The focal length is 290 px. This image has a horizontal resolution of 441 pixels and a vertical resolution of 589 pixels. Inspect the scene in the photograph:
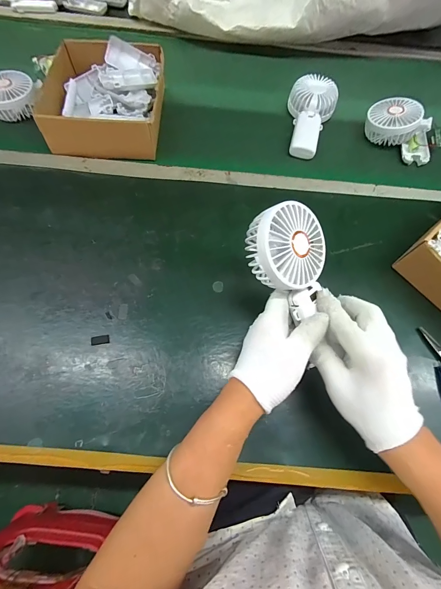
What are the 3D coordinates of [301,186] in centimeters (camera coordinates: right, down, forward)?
(13.4, -17.9, 48.6)

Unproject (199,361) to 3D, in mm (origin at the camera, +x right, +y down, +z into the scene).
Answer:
(-26, 83, 361)

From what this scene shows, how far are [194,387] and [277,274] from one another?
171 millimetres

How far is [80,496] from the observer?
2.836 ft

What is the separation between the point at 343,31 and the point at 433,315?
0.62m

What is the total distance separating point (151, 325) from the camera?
38.1 centimetres

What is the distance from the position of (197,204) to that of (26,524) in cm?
87.6

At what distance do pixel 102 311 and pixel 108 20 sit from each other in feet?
2.27

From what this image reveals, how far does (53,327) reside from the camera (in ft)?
1.24

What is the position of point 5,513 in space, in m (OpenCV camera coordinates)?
(-0.596, 0.607, 0.814)

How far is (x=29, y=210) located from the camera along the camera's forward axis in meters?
0.45

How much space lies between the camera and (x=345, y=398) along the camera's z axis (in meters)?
0.28

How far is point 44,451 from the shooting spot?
12.82 inches

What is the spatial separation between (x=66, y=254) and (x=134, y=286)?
10.9 centimetres

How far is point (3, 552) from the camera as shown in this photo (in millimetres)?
564

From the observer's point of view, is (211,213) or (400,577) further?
(211,213)

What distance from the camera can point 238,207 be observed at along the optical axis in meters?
0.45

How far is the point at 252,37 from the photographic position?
62.0cm

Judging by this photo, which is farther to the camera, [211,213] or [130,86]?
[130,86]

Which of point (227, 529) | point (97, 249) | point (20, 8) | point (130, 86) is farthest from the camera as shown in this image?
point (20, 8)

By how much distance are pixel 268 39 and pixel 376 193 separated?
42.7cm

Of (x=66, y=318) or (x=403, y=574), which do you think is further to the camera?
(x=66, y=318)

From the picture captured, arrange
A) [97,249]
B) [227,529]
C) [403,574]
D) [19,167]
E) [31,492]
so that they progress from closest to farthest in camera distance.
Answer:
[403,574]
[227,529]
[97,249]
[19,167]
[31,492]
